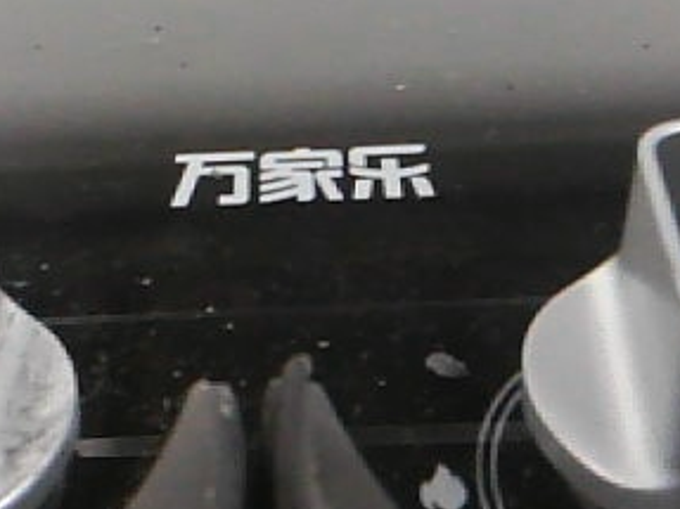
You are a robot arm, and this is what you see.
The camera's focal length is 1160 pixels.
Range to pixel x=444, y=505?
around 0.156 m

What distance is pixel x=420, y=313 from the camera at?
around 0.182 m

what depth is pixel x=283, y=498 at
around 0.093 m

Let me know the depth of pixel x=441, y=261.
around 0.191 m

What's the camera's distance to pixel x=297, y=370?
around 0.171 m

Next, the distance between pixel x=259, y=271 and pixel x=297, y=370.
around 0.024 m

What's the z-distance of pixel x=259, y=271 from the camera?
around 0.189 m

